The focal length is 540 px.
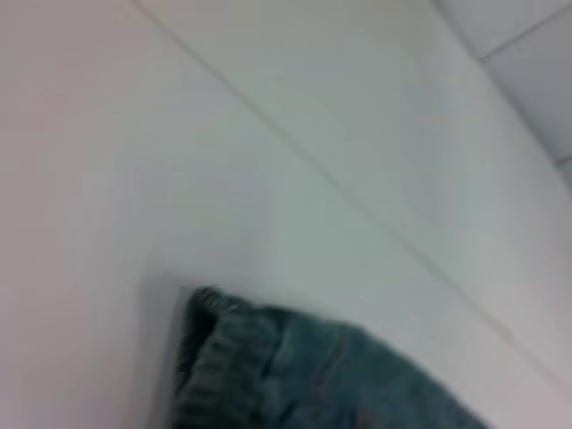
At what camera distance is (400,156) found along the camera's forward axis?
54.8 cm

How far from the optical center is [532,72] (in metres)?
1.041

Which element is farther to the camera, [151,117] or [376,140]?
[376,140]

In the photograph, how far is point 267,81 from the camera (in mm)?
419

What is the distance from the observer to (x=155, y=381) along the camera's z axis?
0.807 feet

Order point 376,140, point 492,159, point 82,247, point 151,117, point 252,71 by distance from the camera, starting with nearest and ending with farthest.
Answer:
point 82,247
point 151,117
point 252,71
point 376,140
point 492,159

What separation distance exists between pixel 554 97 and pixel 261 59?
0.873m

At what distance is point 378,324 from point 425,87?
40.5 centimetres

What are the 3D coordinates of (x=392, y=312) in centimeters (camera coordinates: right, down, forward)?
(8.6, 7.3, 41.7)

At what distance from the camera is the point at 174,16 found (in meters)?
0.366

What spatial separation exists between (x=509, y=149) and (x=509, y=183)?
0.103m

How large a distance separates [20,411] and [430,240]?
40.0 centimetres

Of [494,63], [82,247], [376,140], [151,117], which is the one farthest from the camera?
[494,63]

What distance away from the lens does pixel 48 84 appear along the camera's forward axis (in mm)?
269

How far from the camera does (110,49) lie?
31.0 cm

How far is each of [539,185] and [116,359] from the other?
871mm

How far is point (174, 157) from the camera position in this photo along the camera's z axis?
31.3cm

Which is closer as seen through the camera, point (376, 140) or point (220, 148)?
point (220, 148)

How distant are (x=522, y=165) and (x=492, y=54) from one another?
0.777 ft

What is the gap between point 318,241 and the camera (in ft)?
1.258

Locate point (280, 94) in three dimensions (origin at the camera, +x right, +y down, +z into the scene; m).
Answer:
(0.000, -0.096, 0.425)

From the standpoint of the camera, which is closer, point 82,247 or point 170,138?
point 82,247

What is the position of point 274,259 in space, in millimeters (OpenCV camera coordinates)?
(-3, 27, 340)
